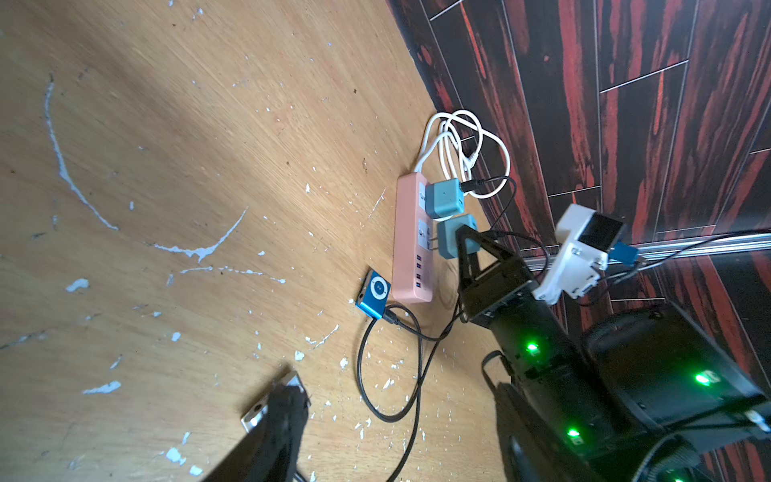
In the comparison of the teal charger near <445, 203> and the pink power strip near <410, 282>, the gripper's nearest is the pink power strip.
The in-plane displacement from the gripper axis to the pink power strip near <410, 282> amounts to 1.9 cm to the right and 8.6 cm down.
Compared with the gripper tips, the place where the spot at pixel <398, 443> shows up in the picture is lower.
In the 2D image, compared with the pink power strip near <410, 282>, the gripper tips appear lower.
